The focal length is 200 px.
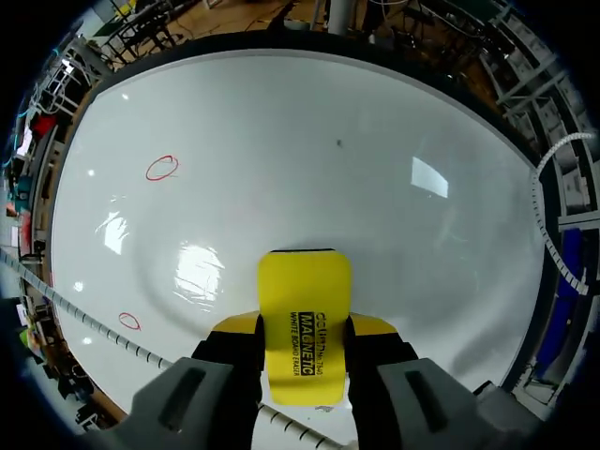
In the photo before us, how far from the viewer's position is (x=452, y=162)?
133mm

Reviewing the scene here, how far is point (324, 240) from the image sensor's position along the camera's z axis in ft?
0.425

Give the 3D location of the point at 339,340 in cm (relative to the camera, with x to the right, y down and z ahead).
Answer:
(1.8, 5.8, 9.1)

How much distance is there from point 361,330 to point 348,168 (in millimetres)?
104

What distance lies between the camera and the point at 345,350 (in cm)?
8.8

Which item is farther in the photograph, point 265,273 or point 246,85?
point 246,85

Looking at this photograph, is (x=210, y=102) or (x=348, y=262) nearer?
(x=348, y=262)

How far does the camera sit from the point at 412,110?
137mm

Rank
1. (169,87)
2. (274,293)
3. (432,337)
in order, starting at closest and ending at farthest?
(274,293) < (432,337) < (169,87)

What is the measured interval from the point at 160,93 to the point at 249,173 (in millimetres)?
179

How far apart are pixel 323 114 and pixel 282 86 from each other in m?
0.049

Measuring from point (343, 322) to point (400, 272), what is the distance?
6.3cm

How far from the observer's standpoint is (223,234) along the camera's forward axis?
13.1 centimetres

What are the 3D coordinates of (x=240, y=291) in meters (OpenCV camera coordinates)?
(-0.045, 0.043, 0.128)

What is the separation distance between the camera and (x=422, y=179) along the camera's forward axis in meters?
0.132

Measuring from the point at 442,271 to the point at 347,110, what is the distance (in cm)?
15.0

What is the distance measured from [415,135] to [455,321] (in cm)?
16.6

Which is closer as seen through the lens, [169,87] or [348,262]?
[348,262]

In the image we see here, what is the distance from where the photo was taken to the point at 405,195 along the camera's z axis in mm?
131

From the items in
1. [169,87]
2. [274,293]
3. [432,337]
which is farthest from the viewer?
[169,87]

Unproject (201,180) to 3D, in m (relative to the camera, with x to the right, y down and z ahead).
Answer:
(-0.080, -0.038, 0.134)

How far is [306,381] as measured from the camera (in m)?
0.088

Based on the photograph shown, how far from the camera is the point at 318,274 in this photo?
0.310 ft
